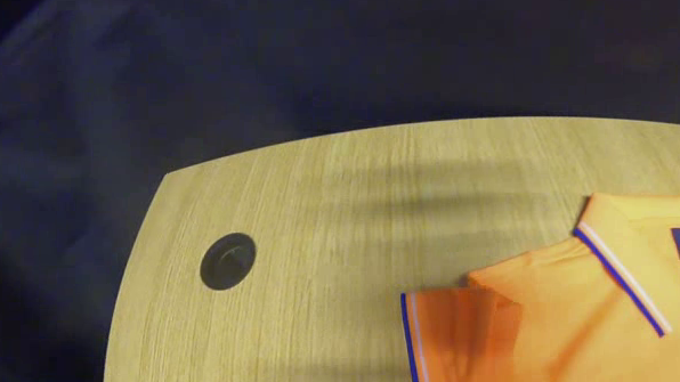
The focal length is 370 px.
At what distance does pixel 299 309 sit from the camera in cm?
26.3

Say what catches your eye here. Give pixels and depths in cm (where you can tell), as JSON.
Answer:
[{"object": "shirt", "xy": [641, 378], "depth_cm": 13.6}, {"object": "sleeve", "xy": [447, 349]}]

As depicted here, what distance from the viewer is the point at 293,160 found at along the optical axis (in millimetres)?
394

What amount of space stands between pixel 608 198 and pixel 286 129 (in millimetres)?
314

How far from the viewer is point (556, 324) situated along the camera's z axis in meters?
0.19

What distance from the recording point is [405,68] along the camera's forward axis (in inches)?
12.02

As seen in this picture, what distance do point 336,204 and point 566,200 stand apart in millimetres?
198

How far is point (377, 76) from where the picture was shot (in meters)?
0.32

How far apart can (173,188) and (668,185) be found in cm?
54.9

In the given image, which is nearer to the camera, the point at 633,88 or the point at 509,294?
the point at 509,294

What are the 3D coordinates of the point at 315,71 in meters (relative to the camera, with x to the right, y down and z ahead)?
(-0.029, -0.123, 0.316)

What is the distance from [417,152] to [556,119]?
0.496 ft

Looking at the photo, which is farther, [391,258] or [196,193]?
[196,193]

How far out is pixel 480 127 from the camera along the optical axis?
344mm

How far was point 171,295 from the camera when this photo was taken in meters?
0.32

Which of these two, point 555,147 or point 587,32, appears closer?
point 587,32

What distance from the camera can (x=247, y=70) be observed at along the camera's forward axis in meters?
0.31

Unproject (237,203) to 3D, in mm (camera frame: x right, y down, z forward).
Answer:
(-108, 9, 376)
